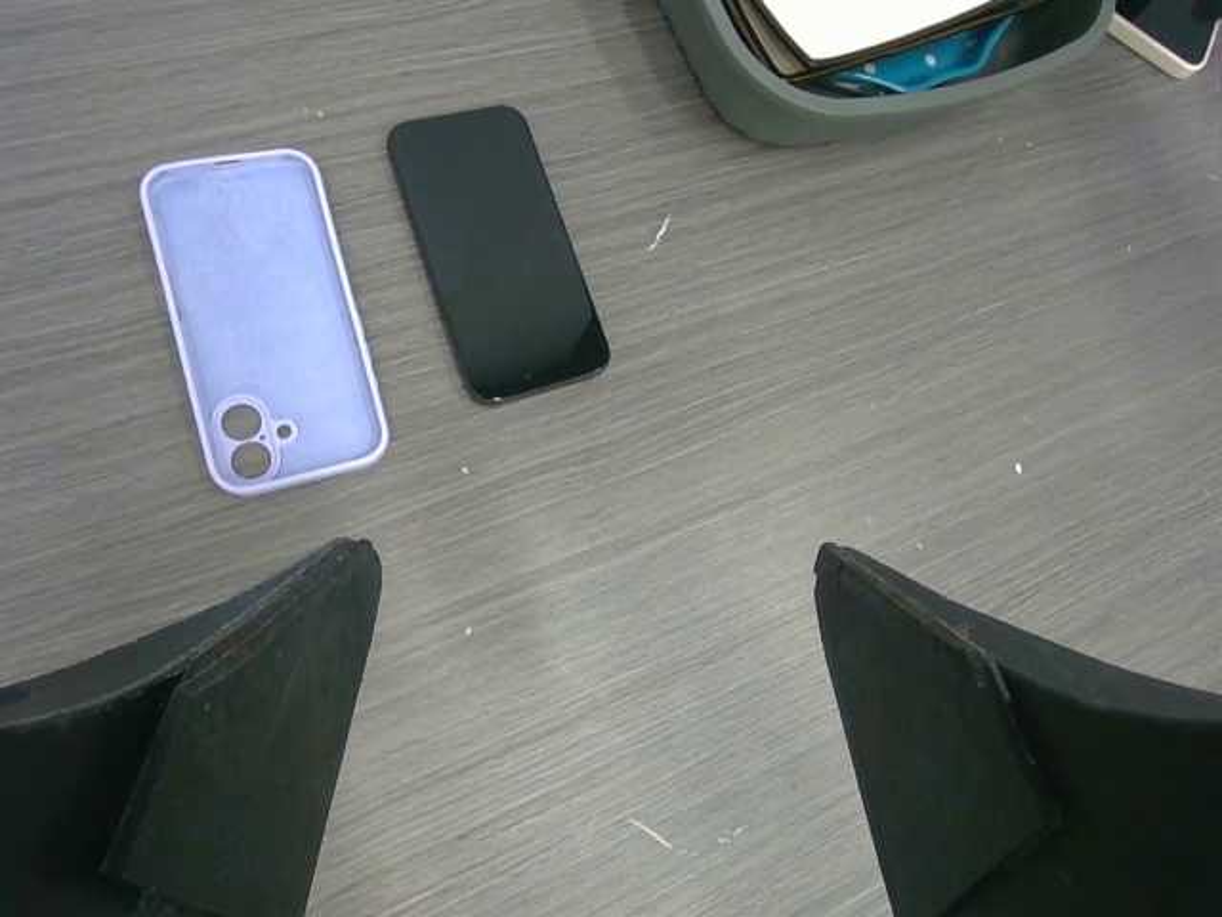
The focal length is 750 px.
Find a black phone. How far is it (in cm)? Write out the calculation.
Location: (497, 251)
Endpoints: (451, 113), (544, 391)
Size in pixels = sqrt((544 - 451)**2 + (391 - 113)**2) = 293 px
Real size ~ 14.6 cm
Depth = focal length * real size / size in pixels = 750 * 14.6 / 293 = 37.4 cm
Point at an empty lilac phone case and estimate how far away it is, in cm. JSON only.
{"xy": [260, 314], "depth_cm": 33.4}
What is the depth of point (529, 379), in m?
0.354
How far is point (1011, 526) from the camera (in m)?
0.412
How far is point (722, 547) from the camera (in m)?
0.371
